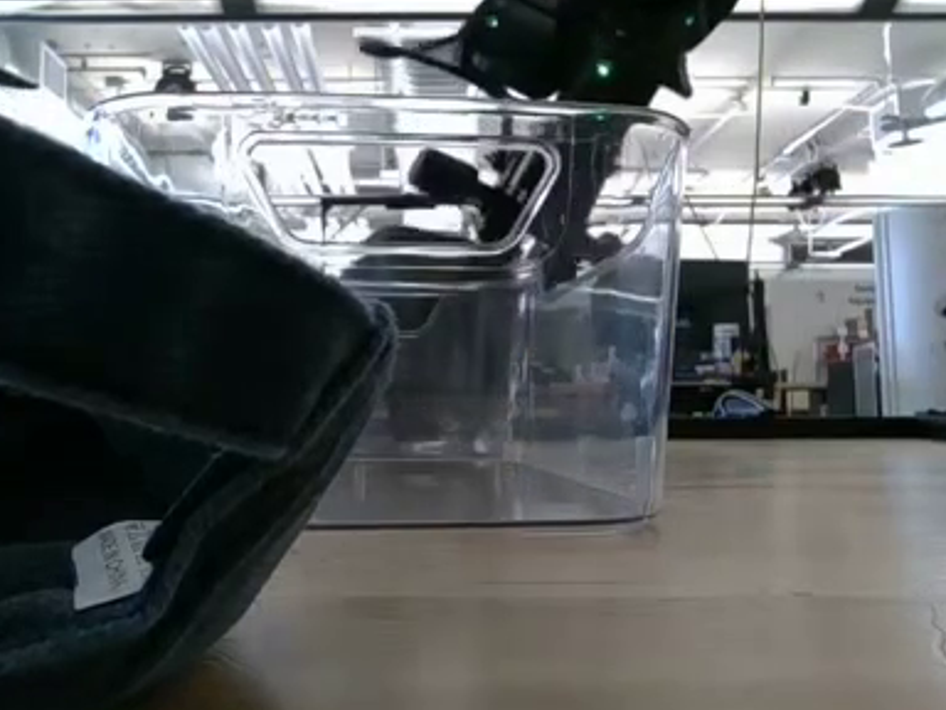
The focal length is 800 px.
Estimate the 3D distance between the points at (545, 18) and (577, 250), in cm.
15.7
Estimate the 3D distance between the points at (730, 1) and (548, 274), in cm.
21.1
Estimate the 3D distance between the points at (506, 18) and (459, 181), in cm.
11.9
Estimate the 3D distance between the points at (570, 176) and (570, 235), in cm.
5.2
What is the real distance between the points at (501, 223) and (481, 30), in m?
0.132
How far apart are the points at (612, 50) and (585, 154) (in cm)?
6.6
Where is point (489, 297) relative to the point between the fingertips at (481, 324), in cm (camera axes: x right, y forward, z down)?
0.3, -2.3, -1.9
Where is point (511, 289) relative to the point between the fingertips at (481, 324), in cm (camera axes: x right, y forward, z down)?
2.1, -0.9, -2.5
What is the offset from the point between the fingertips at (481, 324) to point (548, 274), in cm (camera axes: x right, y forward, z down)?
4.2, -4.0, -3.4
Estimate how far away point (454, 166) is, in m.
0.526
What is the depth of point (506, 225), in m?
0.544
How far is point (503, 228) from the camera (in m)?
0.544
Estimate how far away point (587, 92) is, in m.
0.514
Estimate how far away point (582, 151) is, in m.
0.521
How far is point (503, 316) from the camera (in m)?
0.579
